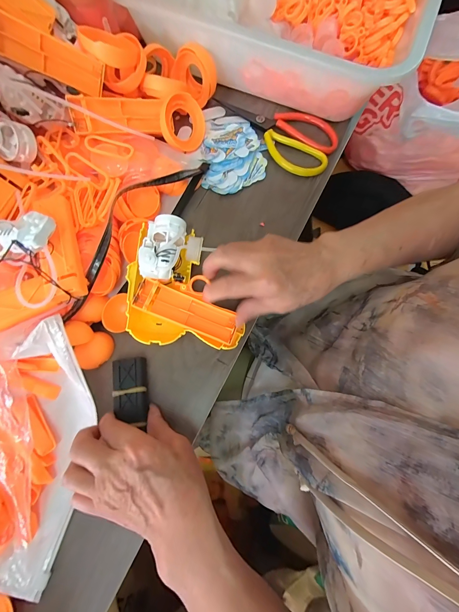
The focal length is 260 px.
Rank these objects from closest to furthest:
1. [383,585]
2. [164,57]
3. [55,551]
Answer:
1. [383,585]
2. [55,551]
3. [164,57]

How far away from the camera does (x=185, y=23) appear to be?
0.292 meters

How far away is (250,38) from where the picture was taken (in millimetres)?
275

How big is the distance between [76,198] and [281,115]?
0.934 ft

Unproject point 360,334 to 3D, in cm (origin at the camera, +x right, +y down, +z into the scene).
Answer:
(12.3, 2.6, 24.4)

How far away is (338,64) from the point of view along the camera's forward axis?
0.270m

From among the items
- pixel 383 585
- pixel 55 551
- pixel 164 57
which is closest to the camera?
pixel 383 585

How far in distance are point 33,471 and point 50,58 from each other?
1.332 ft

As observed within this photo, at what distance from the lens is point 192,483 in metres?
0.208

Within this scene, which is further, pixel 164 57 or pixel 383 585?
pixel 164 57

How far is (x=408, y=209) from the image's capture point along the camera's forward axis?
27.2 cm

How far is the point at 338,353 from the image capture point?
0.863 feet

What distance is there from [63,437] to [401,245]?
397 mm

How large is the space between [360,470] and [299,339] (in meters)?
0.173

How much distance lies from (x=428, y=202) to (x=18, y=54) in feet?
1.423

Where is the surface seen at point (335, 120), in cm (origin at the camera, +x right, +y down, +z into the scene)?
(14.5, -25.3, 35.4)

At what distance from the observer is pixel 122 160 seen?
0.291m

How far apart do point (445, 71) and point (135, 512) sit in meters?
0.914

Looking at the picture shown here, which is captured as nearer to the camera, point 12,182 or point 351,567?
point 351,567

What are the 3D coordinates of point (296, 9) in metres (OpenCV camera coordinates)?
(0.086, -0.383, 0.335)

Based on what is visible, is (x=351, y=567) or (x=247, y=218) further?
(x=247, y=218)

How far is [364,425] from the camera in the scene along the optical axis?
7.22 inches

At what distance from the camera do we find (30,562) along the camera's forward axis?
0.786 feet
